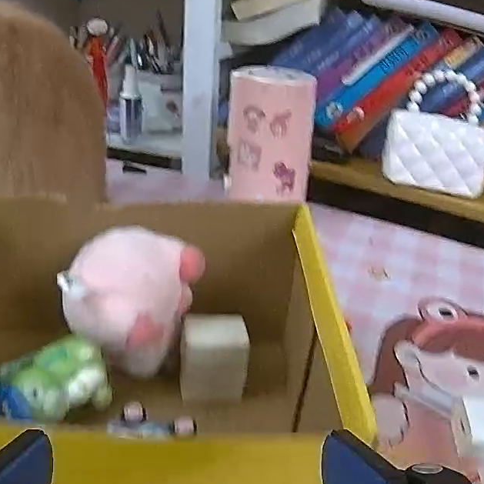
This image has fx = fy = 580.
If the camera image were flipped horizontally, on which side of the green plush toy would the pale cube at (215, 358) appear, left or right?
Left
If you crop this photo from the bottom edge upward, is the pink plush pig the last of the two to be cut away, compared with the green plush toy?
Yes
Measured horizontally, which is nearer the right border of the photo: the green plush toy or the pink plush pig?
The pink plush pig
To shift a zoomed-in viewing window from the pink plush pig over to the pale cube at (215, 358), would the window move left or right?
Right
